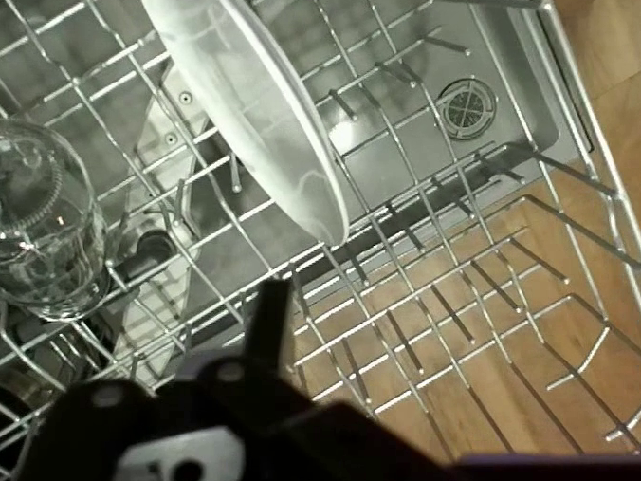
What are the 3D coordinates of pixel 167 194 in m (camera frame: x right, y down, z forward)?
(-0.104, -0.031, 0.482)

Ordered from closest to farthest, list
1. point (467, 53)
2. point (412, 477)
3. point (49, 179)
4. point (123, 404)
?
point (412, 477), point (123, 404), point (49, 179), point (467, 53)

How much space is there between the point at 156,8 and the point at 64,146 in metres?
0.12

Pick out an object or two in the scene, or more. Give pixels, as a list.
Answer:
- clear glass (10, 208)

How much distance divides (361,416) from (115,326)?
0.46 meters

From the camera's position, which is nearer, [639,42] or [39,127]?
[39,127]

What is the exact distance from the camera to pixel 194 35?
40.5 centimetres

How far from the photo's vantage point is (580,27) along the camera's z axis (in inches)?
42.66

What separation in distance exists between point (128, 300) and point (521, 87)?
2.015ft

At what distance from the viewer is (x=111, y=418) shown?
0.10 m

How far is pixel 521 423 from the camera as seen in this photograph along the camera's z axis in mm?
1313

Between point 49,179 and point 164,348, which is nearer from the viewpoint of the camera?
point 49,179

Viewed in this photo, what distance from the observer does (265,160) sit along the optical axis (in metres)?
0.44

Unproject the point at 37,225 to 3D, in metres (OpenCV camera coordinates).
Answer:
(-0.129, -0.007, 0.326)

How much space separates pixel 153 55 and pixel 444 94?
49.6cm

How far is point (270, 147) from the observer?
1.386 feet

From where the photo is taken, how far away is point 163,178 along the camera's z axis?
0.49 metres

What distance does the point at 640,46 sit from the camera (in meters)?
1.10
